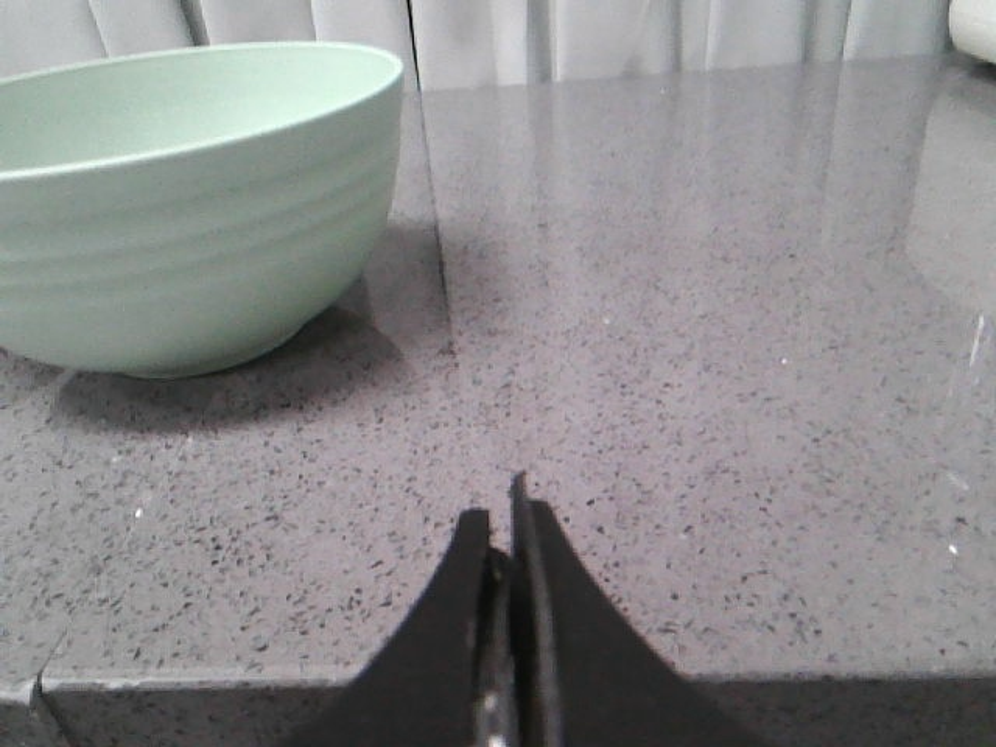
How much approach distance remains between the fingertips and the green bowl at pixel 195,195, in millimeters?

121 mm along the approach axis.

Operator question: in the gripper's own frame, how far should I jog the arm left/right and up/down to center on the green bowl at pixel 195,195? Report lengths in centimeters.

You'd move 8.8 cm left and 3.7 cm up.

